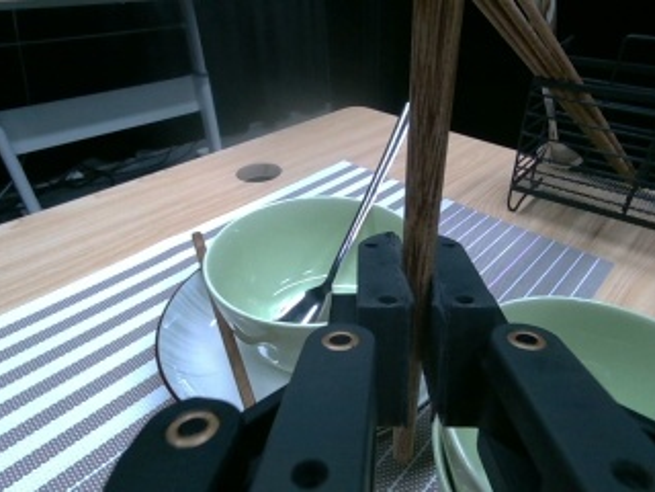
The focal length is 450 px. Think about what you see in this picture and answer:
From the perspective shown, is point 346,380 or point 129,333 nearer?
point 346,380

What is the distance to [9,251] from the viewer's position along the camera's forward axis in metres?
0.39

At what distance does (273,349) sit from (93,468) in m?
0.11

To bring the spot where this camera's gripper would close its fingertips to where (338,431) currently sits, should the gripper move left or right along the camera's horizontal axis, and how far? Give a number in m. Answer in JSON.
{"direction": "left", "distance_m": 0.017}

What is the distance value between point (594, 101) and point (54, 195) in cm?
198.5

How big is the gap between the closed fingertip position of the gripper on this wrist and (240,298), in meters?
0.17

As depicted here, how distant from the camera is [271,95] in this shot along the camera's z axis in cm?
237.7

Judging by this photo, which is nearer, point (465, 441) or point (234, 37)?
point (465, 441)

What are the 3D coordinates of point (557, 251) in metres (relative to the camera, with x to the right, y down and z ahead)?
(0.194, 0.004, 0.359)

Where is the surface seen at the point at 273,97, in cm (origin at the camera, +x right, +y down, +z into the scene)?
(-28.2, -78.8, 239.2)

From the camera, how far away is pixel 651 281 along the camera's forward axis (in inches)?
12.65

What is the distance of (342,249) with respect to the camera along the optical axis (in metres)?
0.28

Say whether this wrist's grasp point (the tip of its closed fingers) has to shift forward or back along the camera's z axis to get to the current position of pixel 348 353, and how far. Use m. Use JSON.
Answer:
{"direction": "back", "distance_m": 0.044}

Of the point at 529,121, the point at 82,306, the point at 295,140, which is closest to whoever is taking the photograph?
the point at 82,306

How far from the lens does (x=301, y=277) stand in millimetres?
299

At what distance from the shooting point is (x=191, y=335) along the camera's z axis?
0.28m

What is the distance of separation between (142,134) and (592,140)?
211.9 centimetres

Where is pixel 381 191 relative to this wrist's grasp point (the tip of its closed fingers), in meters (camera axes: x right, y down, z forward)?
(0.038, -0.063, 0.341)

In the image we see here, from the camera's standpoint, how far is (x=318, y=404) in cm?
5.8

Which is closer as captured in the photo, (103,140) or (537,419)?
(537,419)

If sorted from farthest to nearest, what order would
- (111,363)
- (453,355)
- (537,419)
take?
(111,363), (453,355), (537,419)

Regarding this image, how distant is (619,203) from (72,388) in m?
0.44

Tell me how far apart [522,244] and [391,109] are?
1302mm

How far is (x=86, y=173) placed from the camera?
199.2 cm

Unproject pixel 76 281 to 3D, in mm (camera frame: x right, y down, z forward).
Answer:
(-190, 27, 353)

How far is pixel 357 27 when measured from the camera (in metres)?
1.40

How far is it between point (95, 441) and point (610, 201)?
0.43 m
